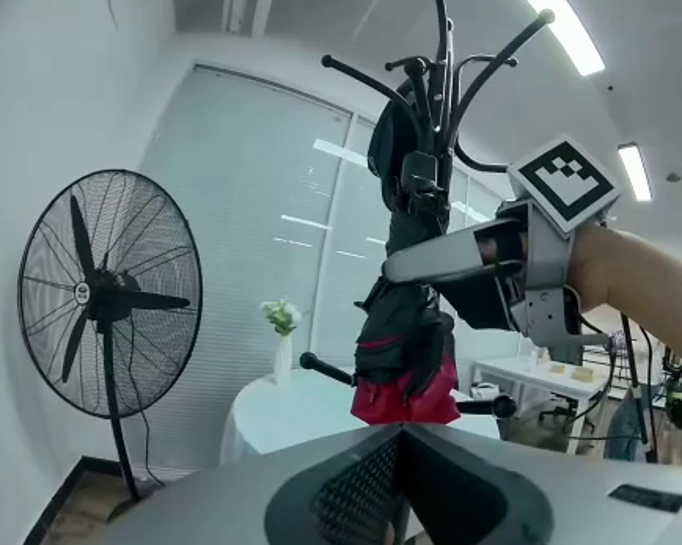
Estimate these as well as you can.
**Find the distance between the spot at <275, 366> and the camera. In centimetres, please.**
100.3

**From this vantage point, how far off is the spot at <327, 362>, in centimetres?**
140.4

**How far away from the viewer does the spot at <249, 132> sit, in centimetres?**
133.7

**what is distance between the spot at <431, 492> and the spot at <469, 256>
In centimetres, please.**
14.5

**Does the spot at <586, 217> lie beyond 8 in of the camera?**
No.

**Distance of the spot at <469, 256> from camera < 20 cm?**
Yes.

